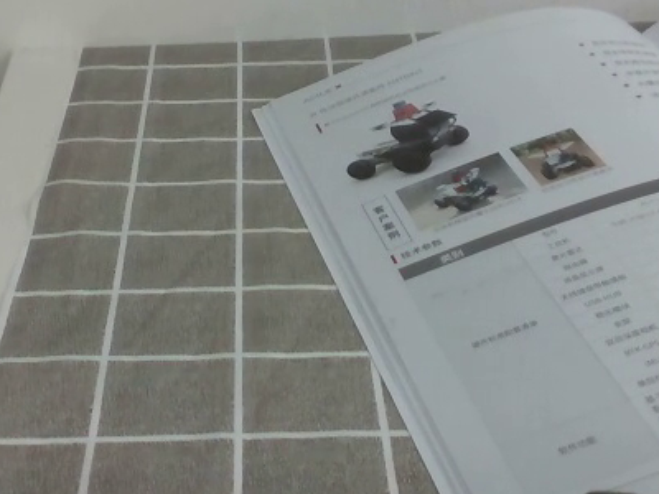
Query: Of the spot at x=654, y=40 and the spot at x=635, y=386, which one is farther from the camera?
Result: the spot at x=654, y=40
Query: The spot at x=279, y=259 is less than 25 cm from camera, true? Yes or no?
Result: no
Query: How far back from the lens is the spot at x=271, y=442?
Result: 32.0 cm
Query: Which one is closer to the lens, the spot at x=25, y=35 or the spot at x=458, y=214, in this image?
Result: the spot at x=458, y=214
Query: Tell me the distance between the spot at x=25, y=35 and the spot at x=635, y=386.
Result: 39.2 cm
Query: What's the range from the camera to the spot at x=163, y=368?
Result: 34.8 cm
